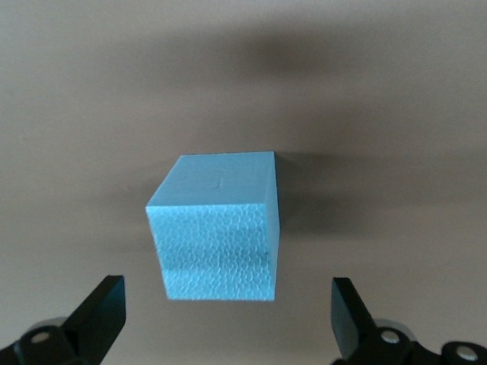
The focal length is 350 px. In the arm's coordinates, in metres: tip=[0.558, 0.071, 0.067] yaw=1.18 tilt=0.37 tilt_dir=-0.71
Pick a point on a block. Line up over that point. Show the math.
Block: pixel (217, 224)
Where the gripper would land: (235, 260)
Offset right in the image ≈ -0.008 m
Offset up in the image ≈ 0.023 m
Image right, in the arm's axes = (cos(yaw), sin(yaw)) = (cos(1.18), sin(1.18)) = (0.381, 0.925)
Image up, in the arm's axes = (-sin(yaw), cos(yaw)) = (-0.925, 0.381)
Move = offset right · image right + offset up · image up = -0.008 · (0.381, 0.925) + 0.023 · (-0.925, 0.381) = (-0.024, 0.001) m
Goal = tip + move = (0.558, 0.071) + (-0.024, 0.001) = (0.534, 0.072) m
Length of the move = √((-0.024)² + 0.001²) = 0.024 m
Lined up before the move (within 0.02 m)? 0.024 ≥ 0.02, so no
